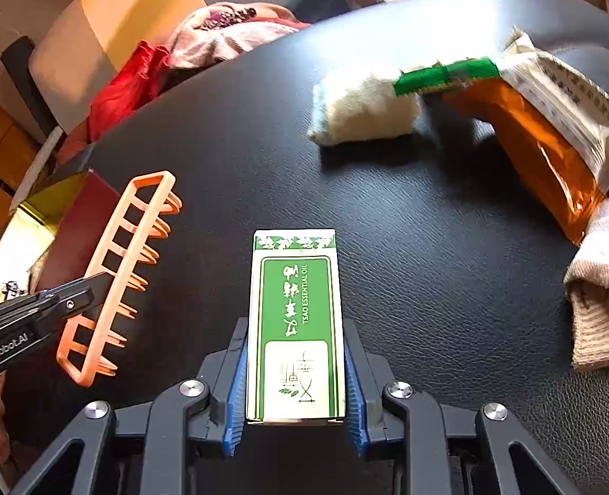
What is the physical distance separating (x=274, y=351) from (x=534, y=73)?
0.598 ft

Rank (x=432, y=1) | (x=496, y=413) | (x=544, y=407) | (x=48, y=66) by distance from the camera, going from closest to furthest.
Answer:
(x=496, y=413) < (x=544, y=407) < (x=432, y=1) < (x=48, y=66)

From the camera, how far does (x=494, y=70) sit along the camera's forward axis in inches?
5.11

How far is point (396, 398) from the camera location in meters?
0.075

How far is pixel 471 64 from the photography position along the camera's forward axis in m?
0.134

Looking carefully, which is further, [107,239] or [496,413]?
[107,239]

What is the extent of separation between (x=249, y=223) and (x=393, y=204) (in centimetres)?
9.6

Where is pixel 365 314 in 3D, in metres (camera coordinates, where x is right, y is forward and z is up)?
(0.030, 0.156, -0.033)

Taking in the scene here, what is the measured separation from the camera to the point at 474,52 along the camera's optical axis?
0.231 meters

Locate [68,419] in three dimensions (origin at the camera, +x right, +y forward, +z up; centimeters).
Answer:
(-19.6, 18.6, -14.6)

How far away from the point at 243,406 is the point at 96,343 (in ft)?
0.364

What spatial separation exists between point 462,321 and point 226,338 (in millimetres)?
127

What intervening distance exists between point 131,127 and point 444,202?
1.512 feet

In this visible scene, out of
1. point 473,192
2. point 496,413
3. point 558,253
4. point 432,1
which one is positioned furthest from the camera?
point 432,1

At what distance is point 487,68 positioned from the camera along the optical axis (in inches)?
5.15

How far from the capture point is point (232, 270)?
0.662 feet

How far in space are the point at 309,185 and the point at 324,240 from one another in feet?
0.344

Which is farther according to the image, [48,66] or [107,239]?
[48,66]

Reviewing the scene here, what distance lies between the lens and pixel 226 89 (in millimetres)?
349

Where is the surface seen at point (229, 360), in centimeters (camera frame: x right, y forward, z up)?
(-2.2, 9.0, -3.4)

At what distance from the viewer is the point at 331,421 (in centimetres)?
8.9

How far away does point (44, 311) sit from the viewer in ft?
0.389

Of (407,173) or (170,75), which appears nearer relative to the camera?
(407,173)
